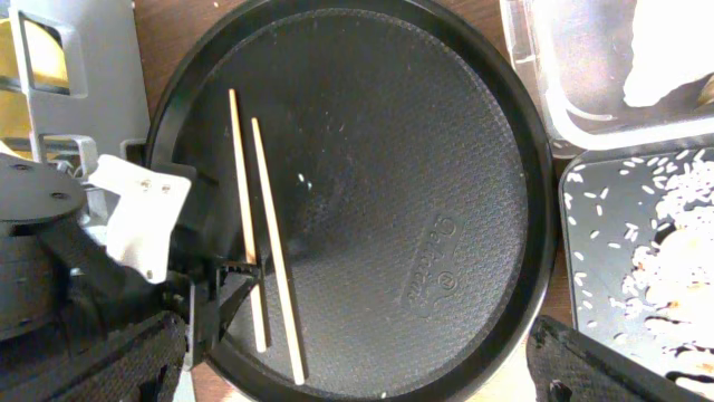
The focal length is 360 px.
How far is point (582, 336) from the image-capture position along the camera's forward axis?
3.04 inches

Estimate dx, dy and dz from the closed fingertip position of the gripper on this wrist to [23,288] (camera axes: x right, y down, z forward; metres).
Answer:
(-0.136, 0.002, 0.053)

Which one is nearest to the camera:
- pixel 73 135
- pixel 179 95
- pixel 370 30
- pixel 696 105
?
pixel 696 105

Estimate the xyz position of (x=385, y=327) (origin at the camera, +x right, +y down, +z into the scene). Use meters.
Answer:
(0.026, 0.105, 0.297)

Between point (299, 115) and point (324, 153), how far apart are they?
40 millimetres

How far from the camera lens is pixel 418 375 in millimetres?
290

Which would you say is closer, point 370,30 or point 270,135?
point 370,30

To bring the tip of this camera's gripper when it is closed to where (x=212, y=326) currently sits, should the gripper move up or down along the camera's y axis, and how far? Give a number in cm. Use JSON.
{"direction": "down", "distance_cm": 5.4}

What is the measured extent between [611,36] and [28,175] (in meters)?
0.33

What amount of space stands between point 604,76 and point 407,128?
0.430 feet

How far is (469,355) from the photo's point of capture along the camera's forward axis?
0.27 meters

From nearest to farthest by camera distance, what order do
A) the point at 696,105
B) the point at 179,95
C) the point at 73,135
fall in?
the point at 696,105 → the point at 73,135 → the point at 179,95

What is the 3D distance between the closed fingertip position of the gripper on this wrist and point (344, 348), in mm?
237

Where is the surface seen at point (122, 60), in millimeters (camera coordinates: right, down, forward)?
(-228, -137, 353)

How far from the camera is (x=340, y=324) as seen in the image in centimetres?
31.2

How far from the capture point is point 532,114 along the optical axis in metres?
0.23

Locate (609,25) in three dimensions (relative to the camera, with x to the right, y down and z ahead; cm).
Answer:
(16.2, -11.1, 22.7)

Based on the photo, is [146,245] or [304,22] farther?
[304,22]

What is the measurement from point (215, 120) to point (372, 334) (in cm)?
24.1

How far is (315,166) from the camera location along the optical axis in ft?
1.01

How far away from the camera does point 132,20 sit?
36.7cm

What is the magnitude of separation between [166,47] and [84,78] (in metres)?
0.08

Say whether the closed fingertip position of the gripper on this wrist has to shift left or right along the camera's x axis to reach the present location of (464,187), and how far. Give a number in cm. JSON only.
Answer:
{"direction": "right", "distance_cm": 8.1}

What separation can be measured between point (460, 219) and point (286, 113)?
0.559 feet

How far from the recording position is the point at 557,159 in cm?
25.0

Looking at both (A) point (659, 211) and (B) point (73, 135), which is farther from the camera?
(B) point (73, 135)

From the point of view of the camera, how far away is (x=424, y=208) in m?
0.28
